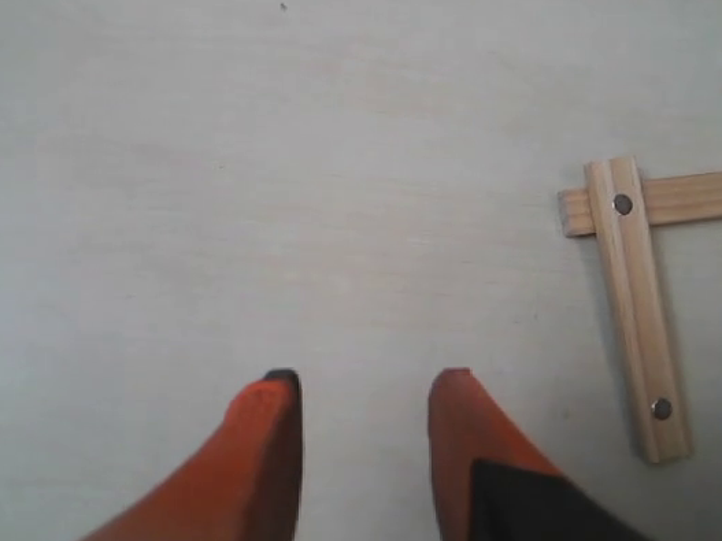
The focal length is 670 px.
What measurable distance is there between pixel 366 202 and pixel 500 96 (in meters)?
0.068

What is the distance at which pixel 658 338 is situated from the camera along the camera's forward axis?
0.822 ft

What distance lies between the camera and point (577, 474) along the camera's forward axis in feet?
0.797

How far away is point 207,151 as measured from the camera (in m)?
0.234

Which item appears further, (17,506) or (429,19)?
(429,19)

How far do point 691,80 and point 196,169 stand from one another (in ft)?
0.651

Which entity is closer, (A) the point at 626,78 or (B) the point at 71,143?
(B) the point at 71,143

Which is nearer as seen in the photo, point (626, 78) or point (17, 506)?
point (17, 506)

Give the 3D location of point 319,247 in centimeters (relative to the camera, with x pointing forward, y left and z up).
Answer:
(23.6, 1.4, 0.8)

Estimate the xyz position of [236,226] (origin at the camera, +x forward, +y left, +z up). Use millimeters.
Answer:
(232, 43, 15)

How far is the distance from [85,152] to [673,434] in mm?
228

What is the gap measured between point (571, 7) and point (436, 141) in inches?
3.21

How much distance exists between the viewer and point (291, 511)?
0.353ft

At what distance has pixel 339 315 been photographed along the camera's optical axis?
0.235 meters

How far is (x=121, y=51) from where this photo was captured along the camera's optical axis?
23.3 centimetres

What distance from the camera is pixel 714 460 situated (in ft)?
0.831

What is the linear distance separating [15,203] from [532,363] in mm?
184

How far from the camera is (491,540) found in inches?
3.07

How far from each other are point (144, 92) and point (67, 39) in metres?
0.031

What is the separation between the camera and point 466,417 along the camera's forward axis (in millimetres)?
98

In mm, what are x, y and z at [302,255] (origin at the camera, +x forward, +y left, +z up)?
(235, 21, 5)
